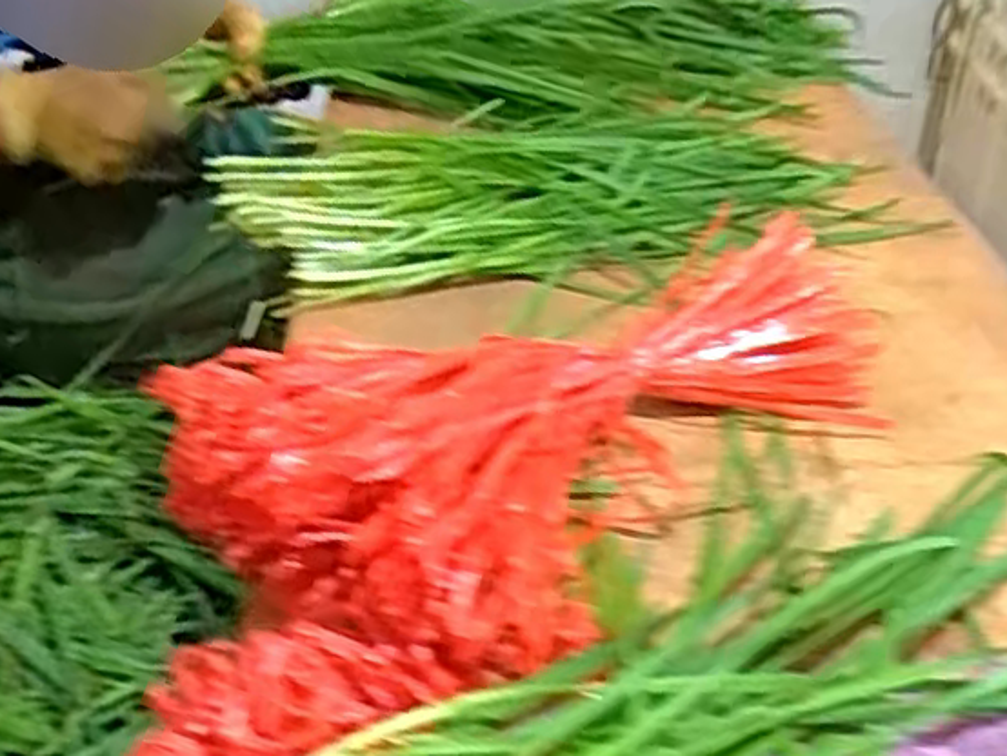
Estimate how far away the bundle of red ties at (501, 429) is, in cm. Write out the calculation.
Edges: (174, 521), (873, 346)
Physical size ≈ 32.6 cm
Apparent size = √((873 - 174)² + (521 - 346)²) = 721 px
Focal length ≈ 1090 px
Distance from the camera = focal length × physical size / apparent size = 1090 × 32.6 / 721 = 49.3 cm
